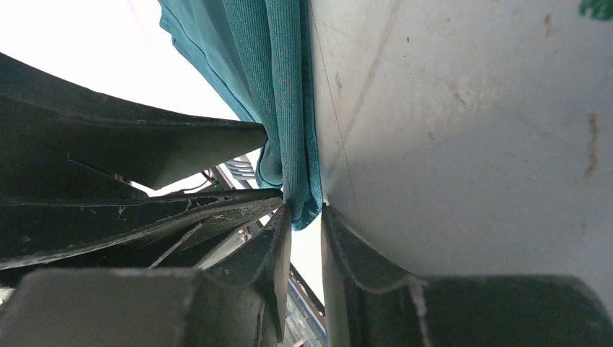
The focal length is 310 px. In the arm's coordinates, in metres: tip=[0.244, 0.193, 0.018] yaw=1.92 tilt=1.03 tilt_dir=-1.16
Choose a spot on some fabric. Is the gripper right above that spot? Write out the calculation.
Fabric: at (241, 39)
Where the gripper would land: (305, 209)
Offset right in the picture ≈ -0.039 m
Offset up in the picture ≈ 0.068 m
Picture right, in the arm's axes = (cos(yaw), sin(yaw)) = (cos(1.92), sin(1.92)) = (-0.342, 0.940)
Picture up, in the arm's axes = (-sin(yaw), cos(yaw)) = (-0.940, -0.342)
Move = offset right * picture right + offset up * picture up = -0.039 * (-0.342, 0.940) + 0.068 * (-0.940, -0.342) = (-0.051, -0.060) m
Goal = tip + move = (0.244, 0.193) + (-0.051, -0.060) = (0.193, 0.133) m
Distance to move = sqrt((-0.051)^2 + (-0.060)^2) = 0.079 m
Lined up (within 0.02 m)? 0.079 >= 0.02, so no
